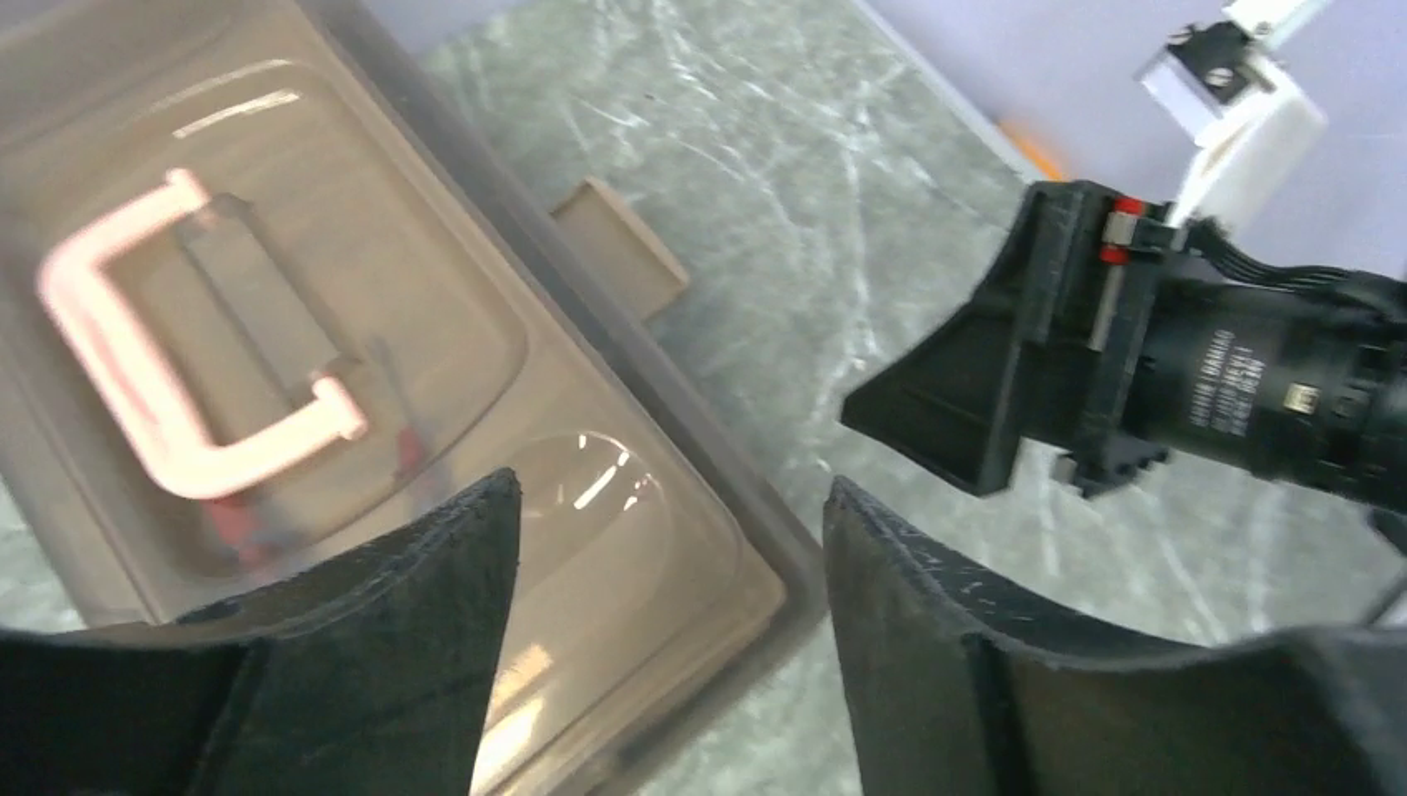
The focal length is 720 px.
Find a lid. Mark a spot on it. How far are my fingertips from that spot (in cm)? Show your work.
Where the fingertips would meet: at (672, 486), depth ~ 14.9 cm
Lid: at (291, 349), depth ~ 23.7 cm
Forward = object depth - fingertip depth = 23.7 - 14.9 = 8.8 cm
Right of the fingertips ~ -13.1 cm
Down from the fingertips ~ -3.5 cm
Distance = sqrt(forward**2 + right**2 + down**2) = sqrt(8.8**2 + (-13.1)**2 + (-3.5)**2) = 16.2 cm
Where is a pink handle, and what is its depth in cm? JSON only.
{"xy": [203, 471], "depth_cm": 22.0}
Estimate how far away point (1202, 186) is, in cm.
21.7
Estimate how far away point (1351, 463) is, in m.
0.190
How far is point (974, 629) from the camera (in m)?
0.073
